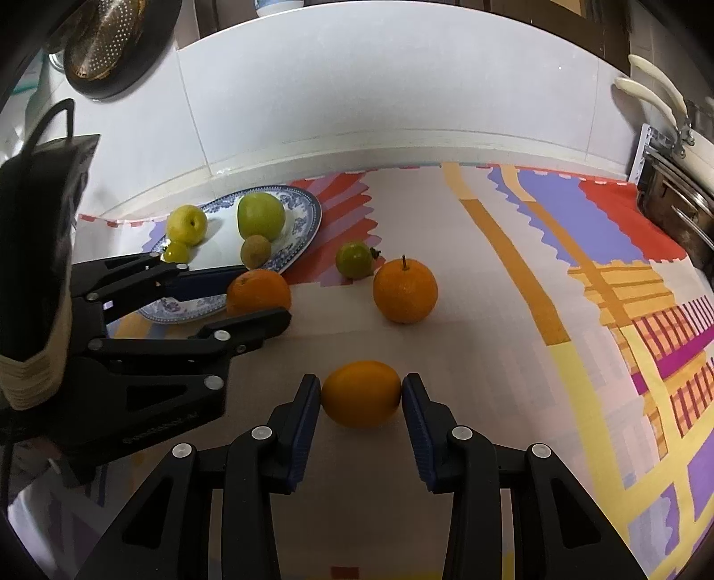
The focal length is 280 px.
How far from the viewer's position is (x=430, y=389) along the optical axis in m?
0.14

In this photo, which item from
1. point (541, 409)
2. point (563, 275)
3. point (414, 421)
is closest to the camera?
point (414, 421)

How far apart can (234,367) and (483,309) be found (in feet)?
0.55

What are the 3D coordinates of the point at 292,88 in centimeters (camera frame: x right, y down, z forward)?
(-8.0, -25.2, 23.6)

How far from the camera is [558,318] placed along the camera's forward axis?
15.9cm

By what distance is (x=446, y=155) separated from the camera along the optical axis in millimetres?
299

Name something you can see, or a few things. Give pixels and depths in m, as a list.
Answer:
- smooth yellow-orange fruit (362, 394): 0.109 m
- bright cloth (558, 223): 0.237 m

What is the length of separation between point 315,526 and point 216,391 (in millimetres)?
79

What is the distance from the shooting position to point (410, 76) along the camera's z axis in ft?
0.76

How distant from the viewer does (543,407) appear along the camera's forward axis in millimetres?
122

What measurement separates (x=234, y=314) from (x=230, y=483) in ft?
0.36

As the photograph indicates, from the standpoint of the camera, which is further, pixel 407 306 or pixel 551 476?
pixel 407 306

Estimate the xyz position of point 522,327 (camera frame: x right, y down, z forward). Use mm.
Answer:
(107, 13, 159)

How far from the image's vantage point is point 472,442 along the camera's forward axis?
69 millimetres

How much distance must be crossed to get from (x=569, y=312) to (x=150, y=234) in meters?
0.51

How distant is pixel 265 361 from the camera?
16.1 cm

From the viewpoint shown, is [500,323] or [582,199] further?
[582,199]

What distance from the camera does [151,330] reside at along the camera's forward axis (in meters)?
0.19
